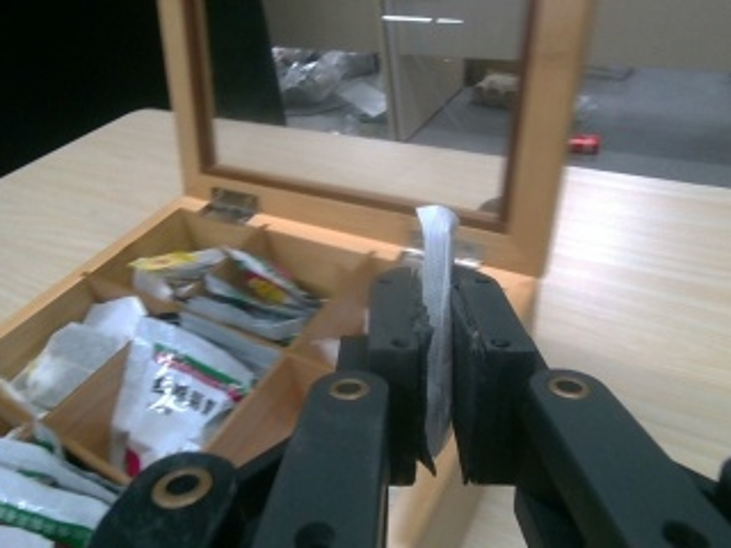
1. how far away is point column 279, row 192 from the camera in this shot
278mm
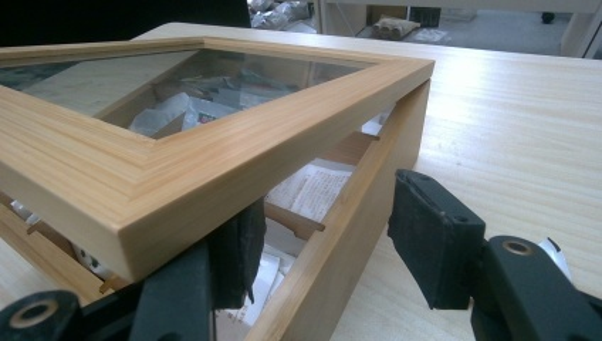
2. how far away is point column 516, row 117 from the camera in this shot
293mm
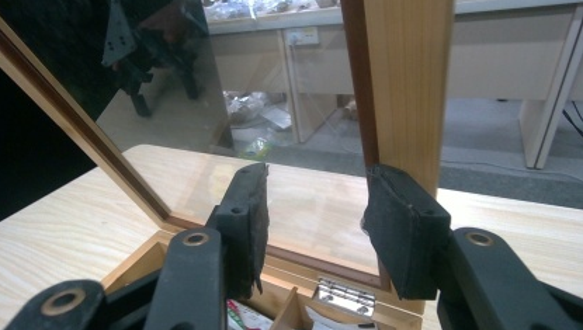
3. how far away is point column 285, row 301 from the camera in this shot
200mm
